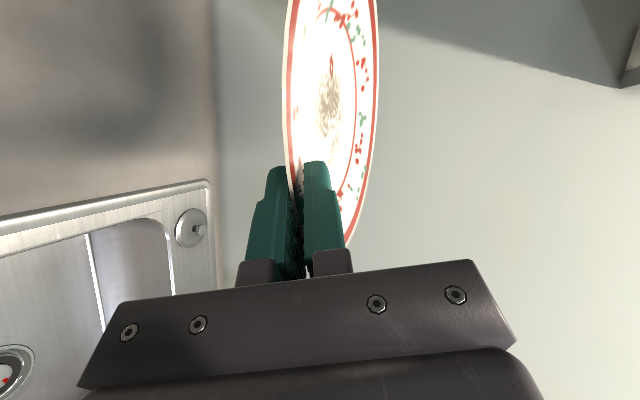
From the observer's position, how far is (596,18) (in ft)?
0.905

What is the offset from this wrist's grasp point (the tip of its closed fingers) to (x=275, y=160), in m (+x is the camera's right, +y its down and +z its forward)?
(-0.069, -0.064, 0.314)

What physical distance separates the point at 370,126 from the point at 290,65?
0.178 m

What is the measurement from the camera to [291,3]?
0.084 metres

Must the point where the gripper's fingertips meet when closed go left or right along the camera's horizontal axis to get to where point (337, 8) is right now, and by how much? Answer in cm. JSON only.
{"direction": "right", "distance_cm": 1.8}

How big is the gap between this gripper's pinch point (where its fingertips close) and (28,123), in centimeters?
29.5

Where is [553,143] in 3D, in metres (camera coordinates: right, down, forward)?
(0.280, -0.068, 0.311)

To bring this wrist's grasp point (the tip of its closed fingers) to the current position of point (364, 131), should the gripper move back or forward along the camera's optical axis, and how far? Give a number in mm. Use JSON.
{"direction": "forward", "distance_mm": 118}

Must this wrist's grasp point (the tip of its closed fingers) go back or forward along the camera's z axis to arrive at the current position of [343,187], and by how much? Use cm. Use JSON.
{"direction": "forward", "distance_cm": 9.0}

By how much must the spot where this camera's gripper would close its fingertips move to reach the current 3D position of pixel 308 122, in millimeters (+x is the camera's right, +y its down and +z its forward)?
(1, -41, 18)

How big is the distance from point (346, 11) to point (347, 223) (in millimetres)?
150

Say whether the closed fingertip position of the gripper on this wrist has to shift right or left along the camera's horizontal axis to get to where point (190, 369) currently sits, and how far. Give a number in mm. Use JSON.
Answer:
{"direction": "left", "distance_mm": 20}

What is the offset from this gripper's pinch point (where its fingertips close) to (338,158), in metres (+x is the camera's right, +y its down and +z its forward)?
(0.023, -0.031, 0.083)

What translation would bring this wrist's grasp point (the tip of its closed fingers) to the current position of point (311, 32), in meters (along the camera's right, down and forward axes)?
(0.004, -0.082, 0.001)

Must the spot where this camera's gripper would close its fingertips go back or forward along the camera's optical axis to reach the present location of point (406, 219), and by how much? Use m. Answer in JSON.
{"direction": "forward", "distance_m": 0.259}

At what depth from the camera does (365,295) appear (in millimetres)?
62

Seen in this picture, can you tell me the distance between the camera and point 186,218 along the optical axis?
1.379 feet

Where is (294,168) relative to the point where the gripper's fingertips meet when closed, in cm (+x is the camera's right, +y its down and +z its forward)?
(-0.3, -1.0, -2.4)

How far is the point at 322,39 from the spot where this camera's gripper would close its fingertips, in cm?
9.5

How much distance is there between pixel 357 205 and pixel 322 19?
0.148m
